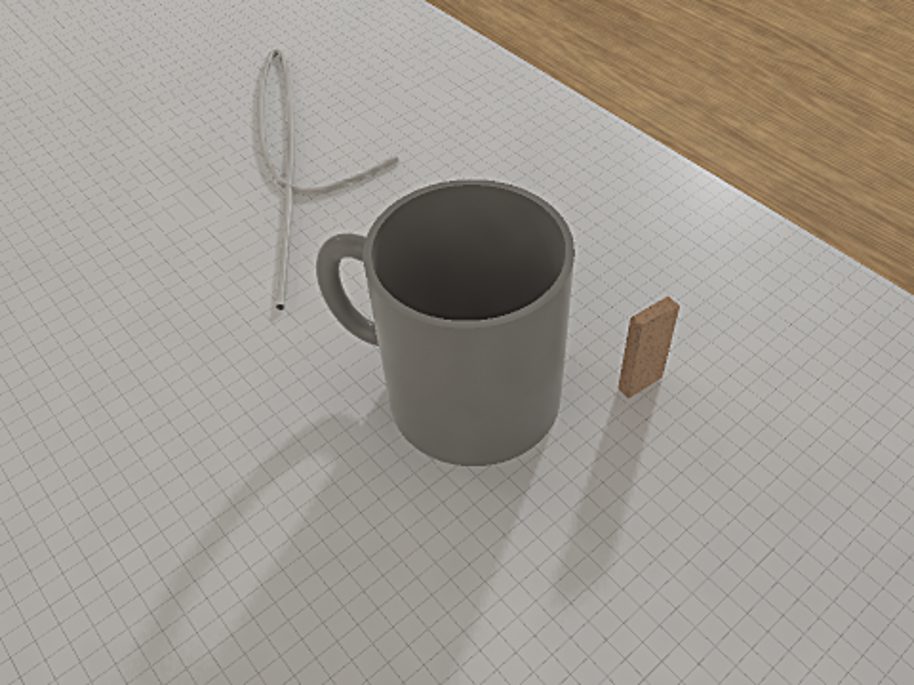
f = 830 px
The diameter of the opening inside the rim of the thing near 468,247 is 0.07 m.
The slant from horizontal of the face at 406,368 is 90°.
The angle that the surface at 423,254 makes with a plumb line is 0°.
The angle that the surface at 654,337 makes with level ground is 90°.
